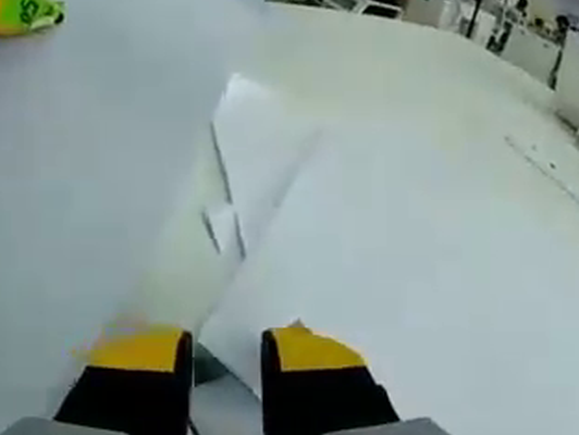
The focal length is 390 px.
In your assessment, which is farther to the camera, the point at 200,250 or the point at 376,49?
the point at 376,49

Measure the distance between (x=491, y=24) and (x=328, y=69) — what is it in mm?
4225

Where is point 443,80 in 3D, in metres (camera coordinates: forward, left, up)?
(0.472, -0.212, 0.173)

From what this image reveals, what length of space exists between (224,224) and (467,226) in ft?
0.48

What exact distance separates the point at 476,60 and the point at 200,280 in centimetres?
77.4

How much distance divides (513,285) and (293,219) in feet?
0.42

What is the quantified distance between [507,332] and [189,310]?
145 mm

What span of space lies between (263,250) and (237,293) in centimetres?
2.6

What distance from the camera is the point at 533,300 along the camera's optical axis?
0.599 feet

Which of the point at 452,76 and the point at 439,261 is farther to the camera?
the point at 452,76

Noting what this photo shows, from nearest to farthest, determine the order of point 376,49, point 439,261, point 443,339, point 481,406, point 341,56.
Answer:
point 481,406 → point 443,339 → point 439,261 → point 341,56 → point 376,49

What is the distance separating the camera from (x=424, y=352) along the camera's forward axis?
0.474 feet

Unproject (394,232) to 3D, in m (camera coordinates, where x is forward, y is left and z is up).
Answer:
(0.198, -0.055, -0.009)

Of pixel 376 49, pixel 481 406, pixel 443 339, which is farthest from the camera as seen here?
pixel 376 49

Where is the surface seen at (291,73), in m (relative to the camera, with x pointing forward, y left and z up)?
(0.336, -0.004, 0.130)

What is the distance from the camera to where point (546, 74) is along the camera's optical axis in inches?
169.68

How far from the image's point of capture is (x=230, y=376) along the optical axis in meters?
0.12

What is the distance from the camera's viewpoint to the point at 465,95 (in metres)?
0.44

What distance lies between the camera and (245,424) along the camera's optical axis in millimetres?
107

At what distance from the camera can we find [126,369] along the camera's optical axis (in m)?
0.08

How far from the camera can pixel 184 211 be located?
170 mm

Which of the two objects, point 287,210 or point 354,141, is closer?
point 287,210

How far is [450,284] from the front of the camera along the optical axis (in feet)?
0.58
